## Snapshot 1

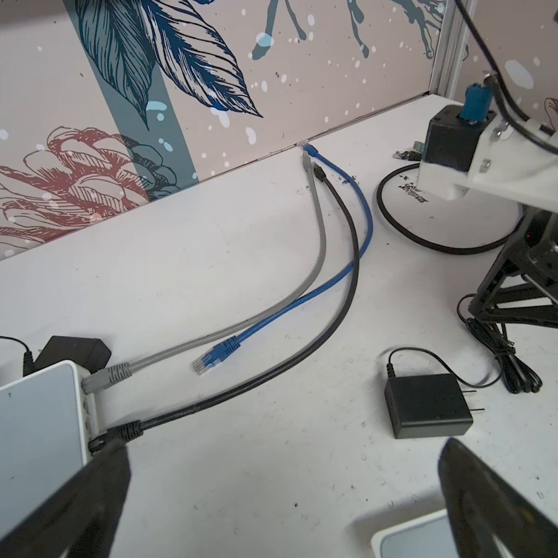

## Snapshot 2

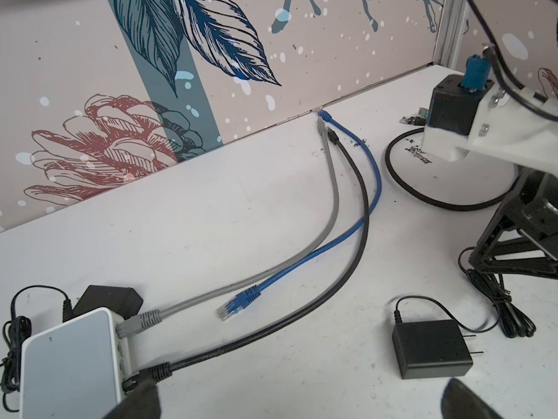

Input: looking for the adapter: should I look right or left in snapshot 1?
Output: right
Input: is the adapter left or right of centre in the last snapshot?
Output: right
